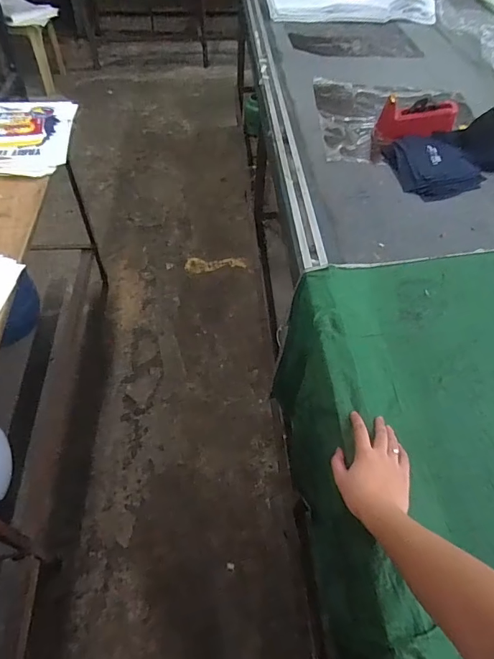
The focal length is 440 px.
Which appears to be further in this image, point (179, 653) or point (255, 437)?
point (255, 437)

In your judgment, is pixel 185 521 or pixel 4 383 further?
pixel 4 383

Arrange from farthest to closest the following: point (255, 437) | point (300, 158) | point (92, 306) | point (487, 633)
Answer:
point (92, 306), point (255, 437), point (300, 158), point (487, 633)

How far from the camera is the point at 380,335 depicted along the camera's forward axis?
2.599 feet

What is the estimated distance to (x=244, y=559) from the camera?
52.26 inches

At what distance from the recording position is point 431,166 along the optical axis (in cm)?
112.1

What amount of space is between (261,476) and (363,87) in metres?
1.334

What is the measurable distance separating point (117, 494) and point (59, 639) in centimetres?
39.3

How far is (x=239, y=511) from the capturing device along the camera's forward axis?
140.2 centimetres

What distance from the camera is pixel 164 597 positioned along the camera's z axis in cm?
126.6

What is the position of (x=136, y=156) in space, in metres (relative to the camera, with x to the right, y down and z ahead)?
(-0.646, -1.011, 2.565)

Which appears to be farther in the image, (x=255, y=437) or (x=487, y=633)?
(x=255, y=437)

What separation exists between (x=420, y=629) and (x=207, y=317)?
1492 mm

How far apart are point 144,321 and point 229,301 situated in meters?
0.379

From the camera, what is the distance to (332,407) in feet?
2.277

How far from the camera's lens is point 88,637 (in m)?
1.182

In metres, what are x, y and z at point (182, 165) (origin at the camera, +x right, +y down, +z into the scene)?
(-0.378, -0.954, 2.547)

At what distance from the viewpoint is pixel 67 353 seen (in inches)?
66.71

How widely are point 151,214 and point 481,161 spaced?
1603 mm

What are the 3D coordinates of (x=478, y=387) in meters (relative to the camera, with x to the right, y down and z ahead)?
(0.394, 0.098, 0.744)

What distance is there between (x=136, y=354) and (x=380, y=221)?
1.097 meters

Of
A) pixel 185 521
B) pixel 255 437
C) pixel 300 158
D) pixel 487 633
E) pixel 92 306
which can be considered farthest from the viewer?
pixel 92 306

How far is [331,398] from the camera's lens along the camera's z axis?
69.7 cm
